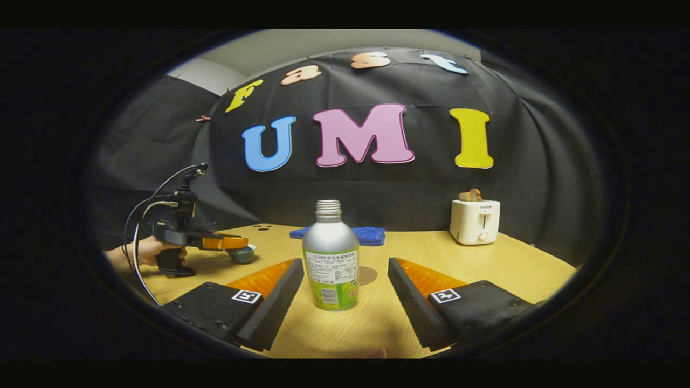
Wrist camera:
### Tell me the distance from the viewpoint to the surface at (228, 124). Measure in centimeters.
57.2 cm

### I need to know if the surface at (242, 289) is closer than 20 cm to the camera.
yes

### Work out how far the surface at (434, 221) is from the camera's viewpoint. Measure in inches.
23.1 in

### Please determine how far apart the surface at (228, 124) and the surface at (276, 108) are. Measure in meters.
0.302 m

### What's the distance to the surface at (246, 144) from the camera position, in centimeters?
66.2 cm

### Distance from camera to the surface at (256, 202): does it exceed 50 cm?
yes

